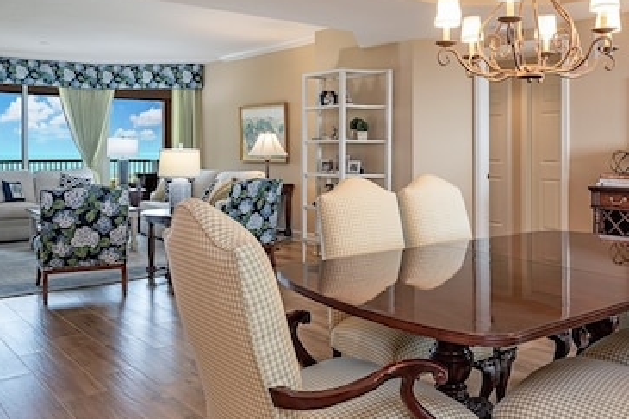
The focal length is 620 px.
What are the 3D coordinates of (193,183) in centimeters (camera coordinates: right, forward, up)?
(-165, 891, 38)

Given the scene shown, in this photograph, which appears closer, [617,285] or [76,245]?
[617,285]

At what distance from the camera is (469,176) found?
5571mm

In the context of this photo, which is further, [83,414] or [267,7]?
[267,7]

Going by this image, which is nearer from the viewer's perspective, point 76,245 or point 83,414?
point 83,414

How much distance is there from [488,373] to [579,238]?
118 cm

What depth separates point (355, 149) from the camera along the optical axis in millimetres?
6242

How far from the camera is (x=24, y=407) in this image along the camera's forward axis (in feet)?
10.3

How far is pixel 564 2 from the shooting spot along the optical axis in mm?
4325

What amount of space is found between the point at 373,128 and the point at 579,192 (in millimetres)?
2055

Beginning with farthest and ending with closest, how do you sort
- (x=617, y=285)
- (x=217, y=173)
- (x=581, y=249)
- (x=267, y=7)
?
(x=217, y=173) > (x=267, y=7) > (x=581, y=249) > (x=617, y=285)

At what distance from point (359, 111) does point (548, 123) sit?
6.07ft

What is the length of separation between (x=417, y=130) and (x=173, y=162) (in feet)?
9.37

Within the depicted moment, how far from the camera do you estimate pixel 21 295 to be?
17.6ft

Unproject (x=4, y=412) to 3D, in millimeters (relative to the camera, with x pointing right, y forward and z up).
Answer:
(-1391, 3099, -909)

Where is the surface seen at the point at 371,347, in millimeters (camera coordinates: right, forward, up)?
(241, 2607, -560)

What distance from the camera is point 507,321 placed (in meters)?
1.73

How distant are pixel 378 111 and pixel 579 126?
6.27 ft

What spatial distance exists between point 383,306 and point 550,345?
2.31 metres

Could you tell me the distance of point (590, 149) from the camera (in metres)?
4.88

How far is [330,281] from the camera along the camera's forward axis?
2295 millimetres

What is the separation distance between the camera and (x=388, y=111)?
5698 mm

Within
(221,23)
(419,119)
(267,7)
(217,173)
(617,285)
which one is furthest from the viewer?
(217,173)
